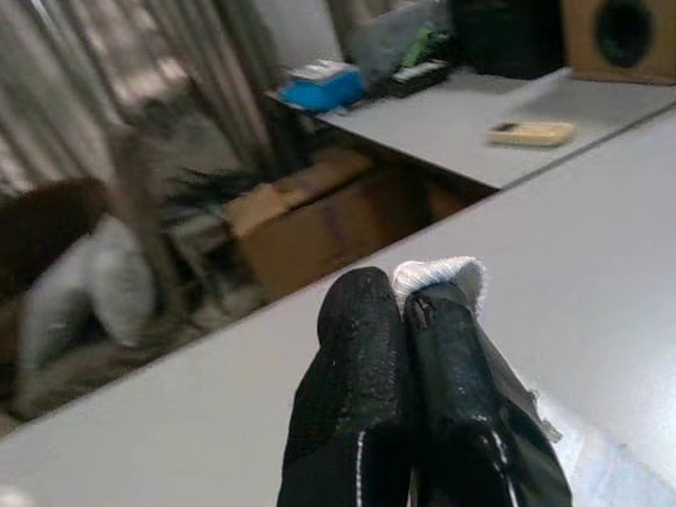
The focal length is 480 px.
1. i need the depth for point (x=643, y=428)
No need to be exact. Don't use digits.
Twenty-nine centimetres
2. i need the depth for point (x=574, y=173)
No need to be exact. Don't use digits.
Fifty-five centimetres
3. i need the depth for point (x=593, y=42)
No need to be exact. Don't use digits.
Seventy-five centimetres
4. i need the depth for point (x=649, y=455)
No need to be exact. Don't use digits.
Twenty-seven centimetres
5. i need the depth for point (x=359, y=285)
No need to be exact. Don't use digits.
Eight centimetres
